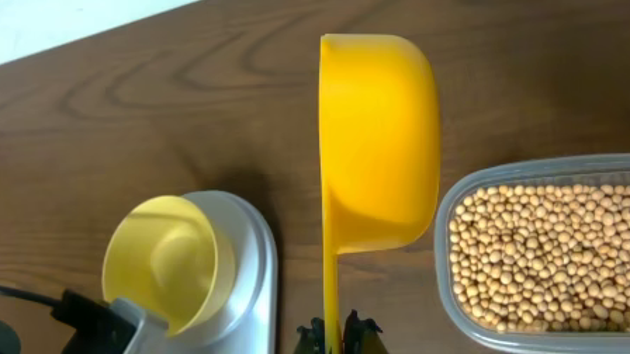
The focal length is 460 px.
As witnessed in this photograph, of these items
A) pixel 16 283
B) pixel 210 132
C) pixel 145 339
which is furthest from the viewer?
pixel 16 283

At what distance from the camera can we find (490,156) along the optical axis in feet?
1.240

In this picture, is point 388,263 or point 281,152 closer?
point 388,263

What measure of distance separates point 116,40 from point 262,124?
0.283 m

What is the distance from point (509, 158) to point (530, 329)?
0.151 metres

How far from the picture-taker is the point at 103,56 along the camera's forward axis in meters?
0.622

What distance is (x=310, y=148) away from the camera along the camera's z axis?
0.449 metres

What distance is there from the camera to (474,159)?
38.2 centimetres

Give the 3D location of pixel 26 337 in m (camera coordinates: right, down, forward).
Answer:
(-0.336, 0.187, 0.526)

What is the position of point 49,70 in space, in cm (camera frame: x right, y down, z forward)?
(-37.6, -15.0, 66.2)

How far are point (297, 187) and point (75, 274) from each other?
0.291 metres

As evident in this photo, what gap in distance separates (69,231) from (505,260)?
49.1cm

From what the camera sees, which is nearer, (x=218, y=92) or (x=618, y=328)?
(x=618, y=328)

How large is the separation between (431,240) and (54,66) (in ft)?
1.919

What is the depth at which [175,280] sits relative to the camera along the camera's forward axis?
0.416 metres

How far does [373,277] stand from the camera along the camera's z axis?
0.386 metres

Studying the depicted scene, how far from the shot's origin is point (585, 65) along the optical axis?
37.0 centimetres

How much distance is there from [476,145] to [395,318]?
0.160 metres

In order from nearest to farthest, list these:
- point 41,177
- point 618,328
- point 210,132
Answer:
point 618,328 < point 210,132 < point 41,177

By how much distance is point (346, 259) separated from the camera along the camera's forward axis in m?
0.400

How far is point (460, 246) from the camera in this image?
29.9 cm

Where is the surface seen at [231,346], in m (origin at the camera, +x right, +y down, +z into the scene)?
(-0.073, 0.148, 0.393)

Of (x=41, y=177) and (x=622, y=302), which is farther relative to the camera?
(x=41, y=177)
